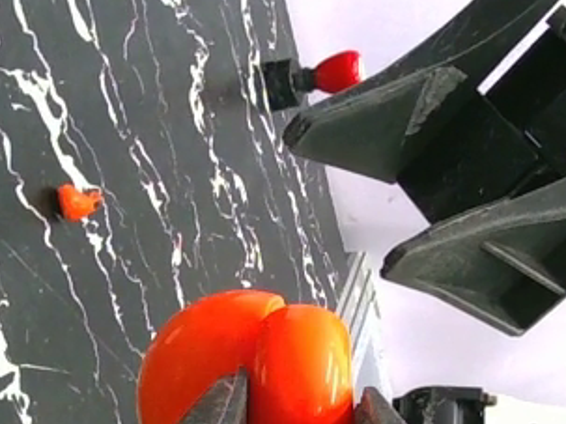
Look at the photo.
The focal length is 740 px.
Tell me if the surface at 383,159 is beyond 600mm from the camera. True or false?
False.
Tell me if the surface at 516,238 is beyond 600mm from the camera. True or false?
False.
Tell me if the surface at 499,109 is beyond 610mm from the camera. True or false?
False.
Tell me if the surface at 70,90 is beyond 900mm from the camera. True or false?
False.
Tell me if the surface at 157,122 is beyond 600mm from the camera. True or false?
False.
Tell me if the surface at 75,225 is beyond 810mm from the camera. True or false?
False.
Give the 3D distance separating the surface at 499,109 and the surface at 516,238.
Approximately 74mm.
What's the range from the camera to the surface at 27,260?
Approximately 309mm.
